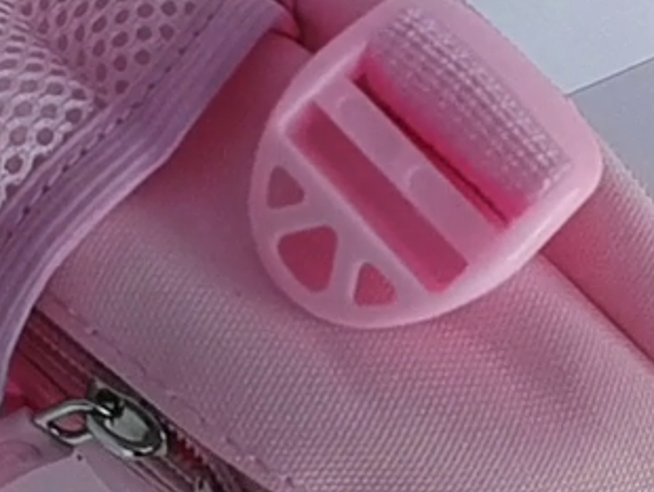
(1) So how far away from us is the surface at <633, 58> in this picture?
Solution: About 966 mm.
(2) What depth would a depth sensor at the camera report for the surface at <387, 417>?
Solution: About 93 mm.
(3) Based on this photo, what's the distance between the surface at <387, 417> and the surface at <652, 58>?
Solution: About 1031 mm.
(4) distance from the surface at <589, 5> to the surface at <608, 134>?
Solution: About 220 mm.
